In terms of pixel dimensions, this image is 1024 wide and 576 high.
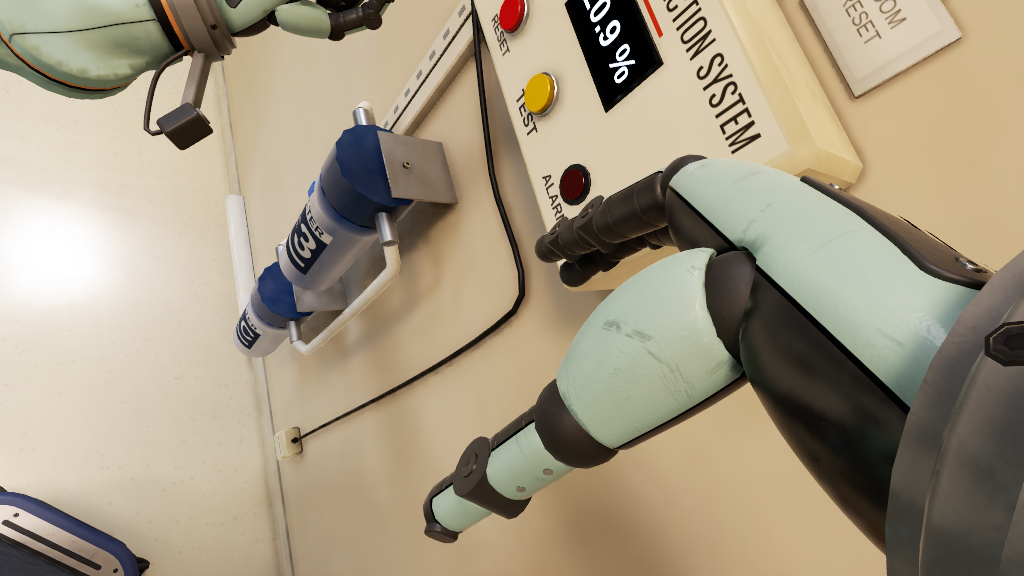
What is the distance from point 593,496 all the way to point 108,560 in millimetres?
1153

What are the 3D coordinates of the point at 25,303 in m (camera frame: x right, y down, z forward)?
(-1.307, 0.042, 1.295)

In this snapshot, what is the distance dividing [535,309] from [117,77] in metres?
0.409

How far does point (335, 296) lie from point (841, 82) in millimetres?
883

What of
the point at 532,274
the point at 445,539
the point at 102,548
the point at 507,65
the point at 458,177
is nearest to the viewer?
the point at 445,539

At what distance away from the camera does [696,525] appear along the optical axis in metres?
0.416

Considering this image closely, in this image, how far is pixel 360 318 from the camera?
3.077 feet

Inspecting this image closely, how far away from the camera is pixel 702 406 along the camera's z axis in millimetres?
80

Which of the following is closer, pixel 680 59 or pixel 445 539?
pixel 445 539

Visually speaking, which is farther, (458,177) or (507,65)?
(458,177)

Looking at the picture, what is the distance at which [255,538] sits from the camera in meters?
1.406

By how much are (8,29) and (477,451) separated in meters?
0.371

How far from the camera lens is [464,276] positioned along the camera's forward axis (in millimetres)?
666

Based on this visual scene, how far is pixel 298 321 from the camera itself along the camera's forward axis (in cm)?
93.3

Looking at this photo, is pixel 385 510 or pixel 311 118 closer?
pixel 385 510

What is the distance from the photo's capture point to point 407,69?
2.502ft

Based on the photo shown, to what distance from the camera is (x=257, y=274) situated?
1.532 m

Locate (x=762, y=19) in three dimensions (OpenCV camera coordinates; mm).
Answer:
(152, -162, 292)

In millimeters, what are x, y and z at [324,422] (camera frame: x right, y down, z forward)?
(-434, 311, 1115)

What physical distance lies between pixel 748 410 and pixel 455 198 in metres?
0.450

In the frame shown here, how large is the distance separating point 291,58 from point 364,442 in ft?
3.092

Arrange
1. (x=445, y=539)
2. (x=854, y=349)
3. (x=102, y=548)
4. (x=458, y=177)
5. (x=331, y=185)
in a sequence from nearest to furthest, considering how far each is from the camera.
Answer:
(x=854, y=349) → (x=445, y=539) → (x=331, y=185) → (x=458, y=177) → (x=102, y=548)

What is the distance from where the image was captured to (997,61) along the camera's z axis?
0.268m
